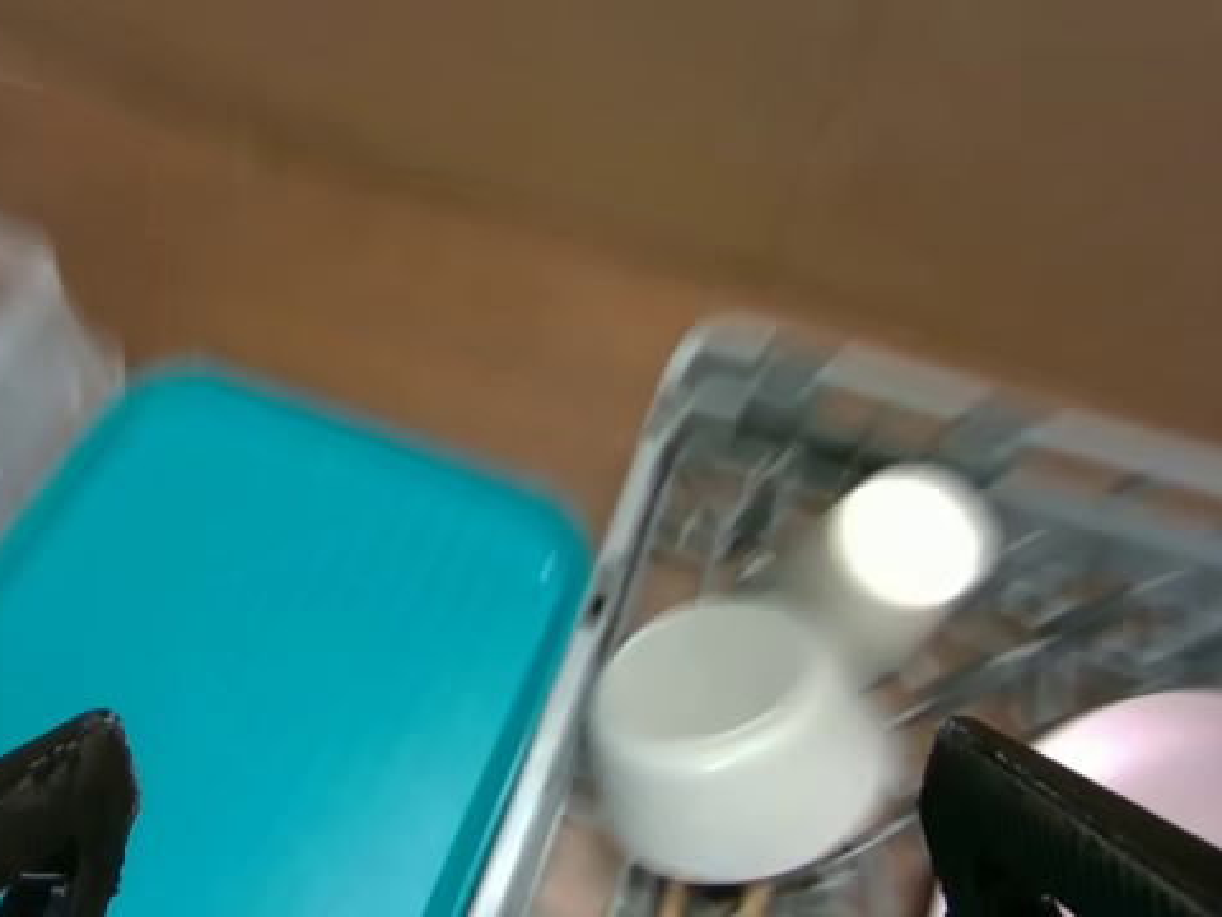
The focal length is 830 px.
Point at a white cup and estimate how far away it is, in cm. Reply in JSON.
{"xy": [912, 541], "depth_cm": 32.1}
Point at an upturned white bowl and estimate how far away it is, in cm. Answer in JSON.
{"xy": [737, 742], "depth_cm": 28.0}
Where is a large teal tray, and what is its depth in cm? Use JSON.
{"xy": [230, 612], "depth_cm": 42.8}
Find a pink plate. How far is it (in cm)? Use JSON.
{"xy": [1220, 767], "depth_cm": 27.2}
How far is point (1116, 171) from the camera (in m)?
0.387
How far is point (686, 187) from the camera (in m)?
0.501
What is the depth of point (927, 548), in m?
0.320
